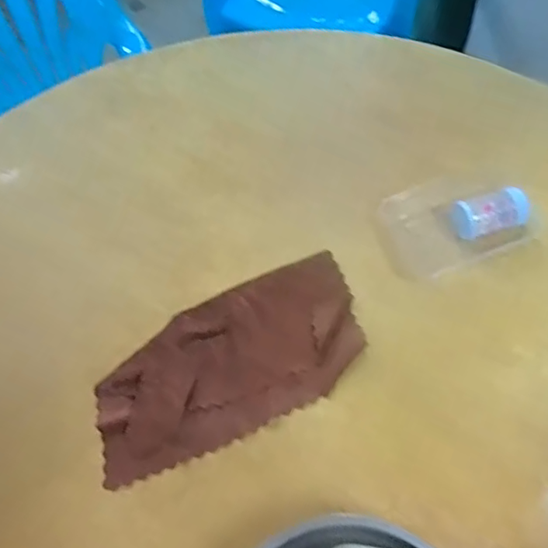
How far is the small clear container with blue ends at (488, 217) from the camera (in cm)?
60.4
